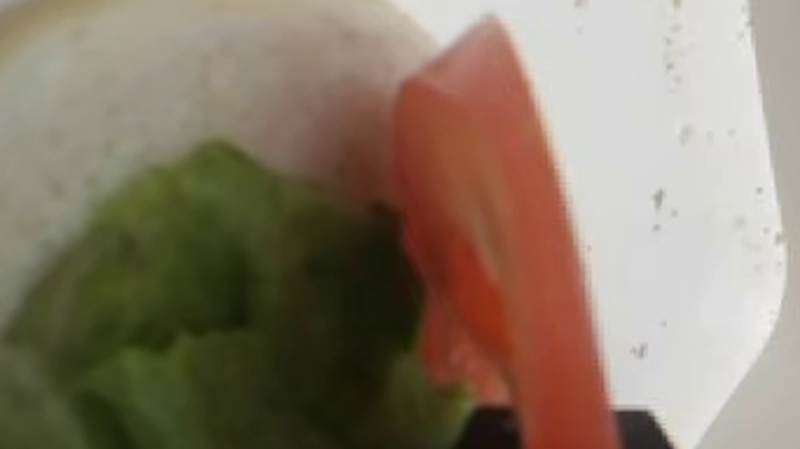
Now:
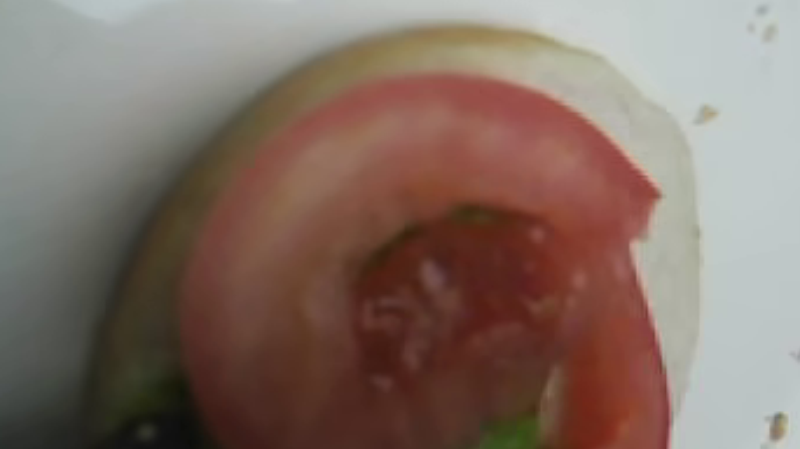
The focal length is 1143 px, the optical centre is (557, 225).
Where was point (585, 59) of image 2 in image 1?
[372, 5]
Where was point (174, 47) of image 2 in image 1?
out of view
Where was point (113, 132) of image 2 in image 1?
out of view
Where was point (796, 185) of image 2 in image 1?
[624, 167]
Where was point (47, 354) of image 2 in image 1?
out of view
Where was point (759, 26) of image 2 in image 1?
out of view
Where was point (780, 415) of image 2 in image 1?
hidden
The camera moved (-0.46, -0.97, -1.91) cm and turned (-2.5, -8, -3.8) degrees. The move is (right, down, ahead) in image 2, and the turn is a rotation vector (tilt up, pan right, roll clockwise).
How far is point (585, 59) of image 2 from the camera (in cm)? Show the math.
Match in image 1: (372, 5)
Lens distortion: small
Without the rotation = (372, 5) rotated by (2.5, 8, 3.8) degrees = (549, -51)
Disparity in y = -51 - 59 = -110 px
Pixels from centre = -51 - 225 = -276 px
Depth = (focal length * move down - pixels from centre * move ahead) / disparity = (1143 * (-0.97) - (-276) * (-1.91)) / (-110) = (-1108.71 - 527.16) / (-110) = -1635.87 / (-110) = 14.9 cm
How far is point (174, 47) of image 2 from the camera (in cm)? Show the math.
Match in image 1: out of view, so can't triangulate
Estimated depth ≈ 12.5 cm
